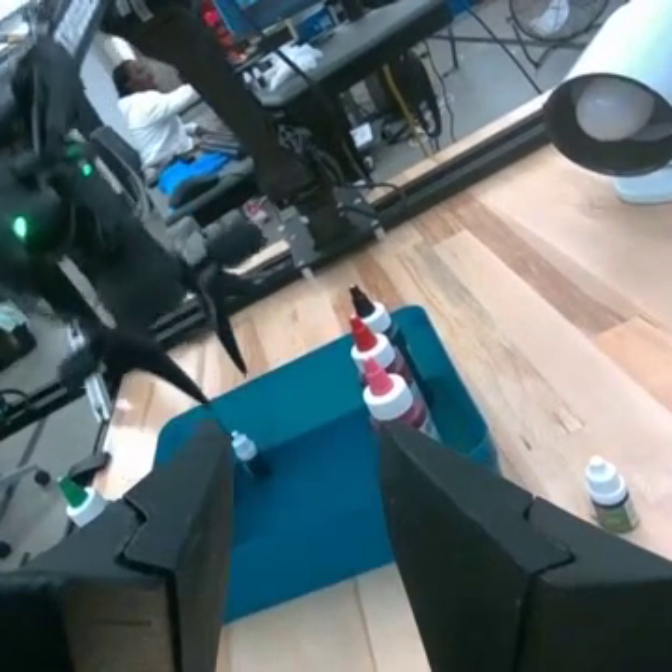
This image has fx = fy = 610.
[request] gripper pushed 500 mm where it points... still short of the bin at (x=301, y=465)? Return a boolean.
[reply] false
[request] How far up or down in the gripper frame must the TCP shift to be aligned with the bin at (x=301, y=465)? (Unit: millimeters)
[reply] down by 224 mm
